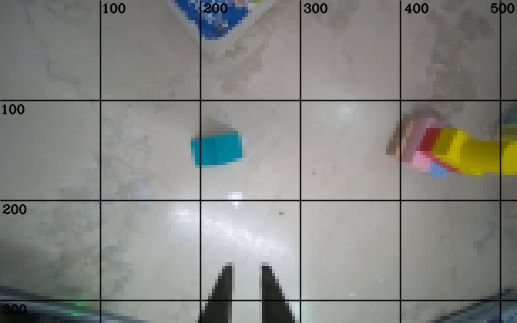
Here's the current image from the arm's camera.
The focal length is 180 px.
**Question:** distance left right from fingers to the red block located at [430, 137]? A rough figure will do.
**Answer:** right: 22 cm

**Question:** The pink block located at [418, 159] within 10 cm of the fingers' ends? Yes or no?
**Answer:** no

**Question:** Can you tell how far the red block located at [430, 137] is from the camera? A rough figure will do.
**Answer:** about 22 cm

